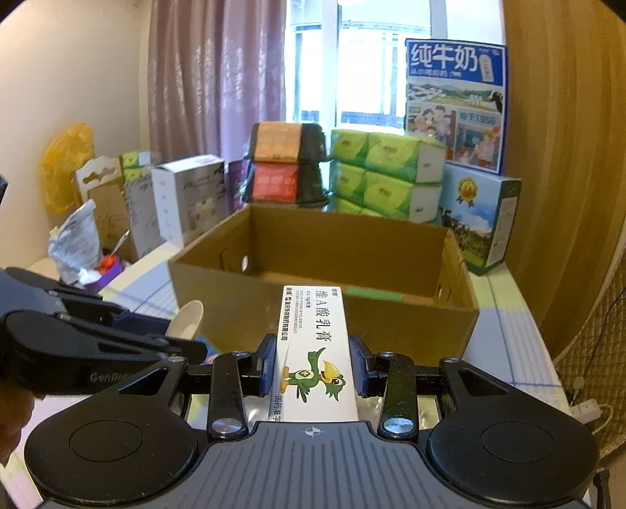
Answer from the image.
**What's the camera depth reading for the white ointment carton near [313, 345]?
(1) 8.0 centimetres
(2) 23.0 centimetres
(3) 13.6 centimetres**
3

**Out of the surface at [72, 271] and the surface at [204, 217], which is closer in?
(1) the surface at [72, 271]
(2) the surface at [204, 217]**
2

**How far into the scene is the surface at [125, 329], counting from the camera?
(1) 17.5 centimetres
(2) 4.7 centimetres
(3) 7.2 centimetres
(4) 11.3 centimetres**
1

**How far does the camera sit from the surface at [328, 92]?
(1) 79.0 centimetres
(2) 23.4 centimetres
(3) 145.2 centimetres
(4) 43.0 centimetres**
3

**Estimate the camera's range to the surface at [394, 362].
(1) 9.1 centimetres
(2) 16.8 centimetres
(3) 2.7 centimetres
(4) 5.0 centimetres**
1

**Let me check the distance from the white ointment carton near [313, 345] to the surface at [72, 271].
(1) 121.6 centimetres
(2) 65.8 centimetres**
1

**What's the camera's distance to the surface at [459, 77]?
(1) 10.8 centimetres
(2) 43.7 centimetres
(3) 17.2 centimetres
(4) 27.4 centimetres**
2

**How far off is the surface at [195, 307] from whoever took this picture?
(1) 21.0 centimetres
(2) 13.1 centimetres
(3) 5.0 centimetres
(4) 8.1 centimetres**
1

